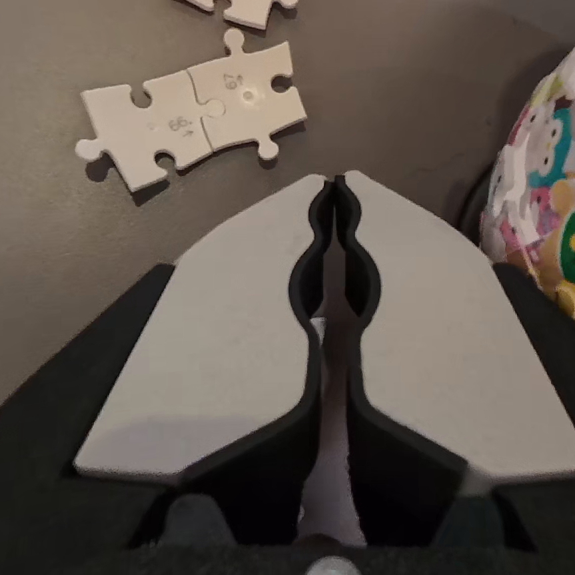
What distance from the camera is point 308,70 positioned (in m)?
0.15

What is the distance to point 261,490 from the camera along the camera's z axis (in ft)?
0.25

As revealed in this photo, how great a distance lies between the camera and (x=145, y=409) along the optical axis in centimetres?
7.5

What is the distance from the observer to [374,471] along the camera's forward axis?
0.250ft

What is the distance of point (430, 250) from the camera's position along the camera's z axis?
9.7 cm

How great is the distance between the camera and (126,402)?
0.08 meters

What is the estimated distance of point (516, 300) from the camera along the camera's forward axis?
85 millimetres

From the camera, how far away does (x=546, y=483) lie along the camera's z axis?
63 mm
